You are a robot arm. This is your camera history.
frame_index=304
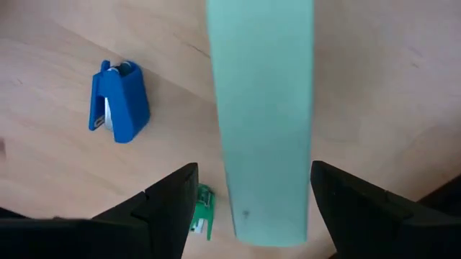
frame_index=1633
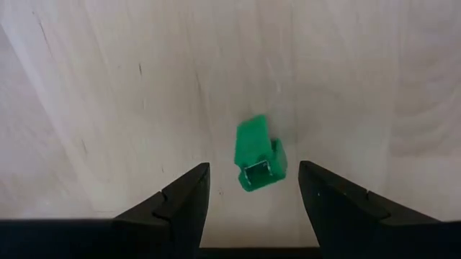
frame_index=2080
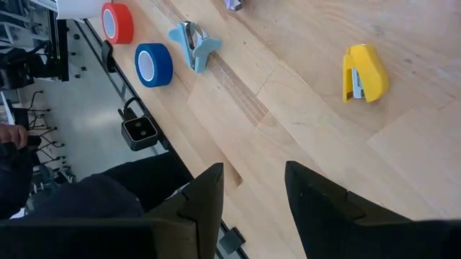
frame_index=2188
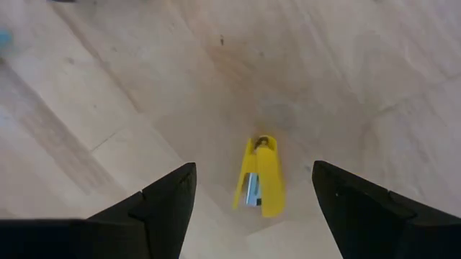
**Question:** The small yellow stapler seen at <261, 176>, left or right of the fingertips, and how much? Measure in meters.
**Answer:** 0.003 to the right

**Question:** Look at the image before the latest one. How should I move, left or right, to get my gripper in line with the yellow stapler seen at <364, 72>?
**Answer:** right

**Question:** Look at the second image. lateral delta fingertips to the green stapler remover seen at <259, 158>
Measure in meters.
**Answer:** 0.001 to the right

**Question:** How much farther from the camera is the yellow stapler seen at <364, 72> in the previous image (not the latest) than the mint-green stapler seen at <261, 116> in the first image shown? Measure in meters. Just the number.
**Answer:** 0.085

